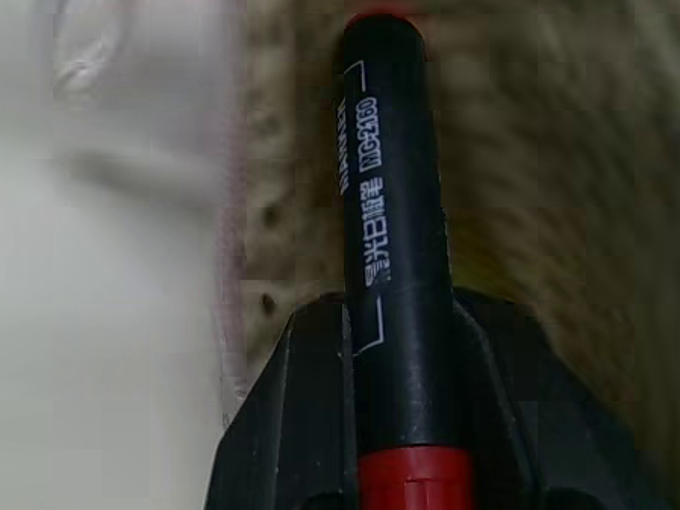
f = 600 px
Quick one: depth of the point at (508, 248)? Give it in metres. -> 0.117 m
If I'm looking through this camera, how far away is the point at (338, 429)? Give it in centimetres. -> 6.0 cm
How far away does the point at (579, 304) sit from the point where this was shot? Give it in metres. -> 0.108 m
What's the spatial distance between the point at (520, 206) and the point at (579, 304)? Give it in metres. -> 0.021 m
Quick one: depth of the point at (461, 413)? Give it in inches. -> 3.0 in
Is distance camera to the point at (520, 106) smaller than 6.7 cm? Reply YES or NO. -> NO
